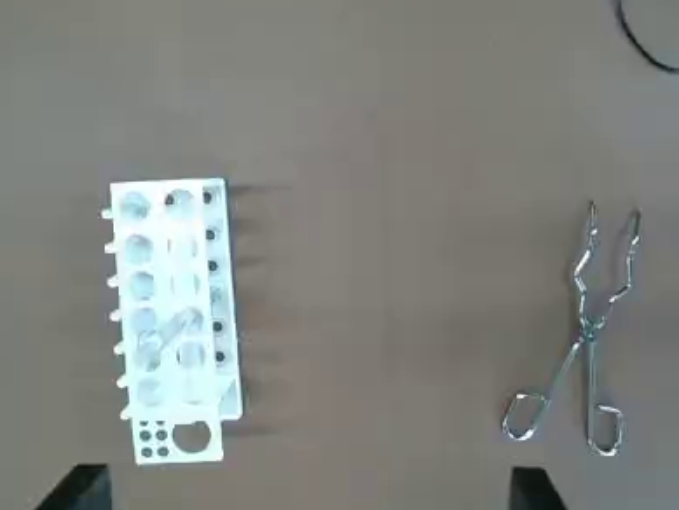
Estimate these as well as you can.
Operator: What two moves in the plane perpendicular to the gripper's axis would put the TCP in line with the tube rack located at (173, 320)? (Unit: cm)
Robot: 13.5 cm to the left, then 4.5 cm down
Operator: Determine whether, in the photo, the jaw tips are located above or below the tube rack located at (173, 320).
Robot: below
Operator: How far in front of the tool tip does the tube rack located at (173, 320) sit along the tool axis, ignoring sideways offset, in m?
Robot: 0.359 m
